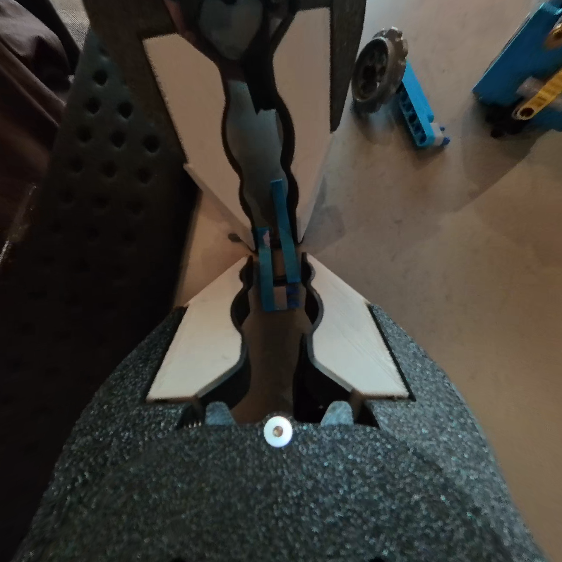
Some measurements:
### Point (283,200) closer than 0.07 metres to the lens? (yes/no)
No

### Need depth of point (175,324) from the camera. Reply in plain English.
0.084 metres.

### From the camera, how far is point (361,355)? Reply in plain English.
0.073 metres.

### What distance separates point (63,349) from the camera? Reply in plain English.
The depth is 0.141 metres.

